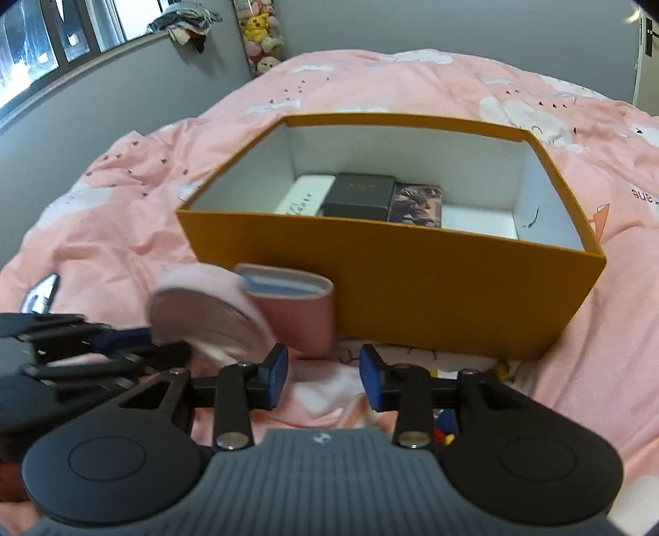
white box in view ... Yes
picture card pack pixel ... (418,204)
the black box depth ... 33.4 centimeters
front-most of the orange box seen at (412,297), the spot at pixel (353,152) ... The orange box seen at (412,297)
